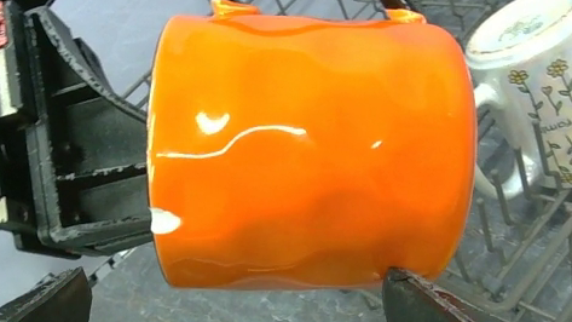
To get the patterned mug at (558,88) out of the picture by the longest sideways route, do I slide it left or right? Answer in JSON.
Answer:
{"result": "left"}
A robot ignoring depth compares the image sizes of the orange mug at (312,121) and the patterned mug at (558,88). Would it overestimate or underestimate the true size of the orange mug at (312,121) relative to the patterned mug at (558,88)? Answer in JSON.
Answer:
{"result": "overestimate"}
If this picture were rotated 180 degrees, would the patterned mug at (558,88) end up to the right or left of the orange mug at (312,121)? Answer in JSON.
Answer:
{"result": "left"}
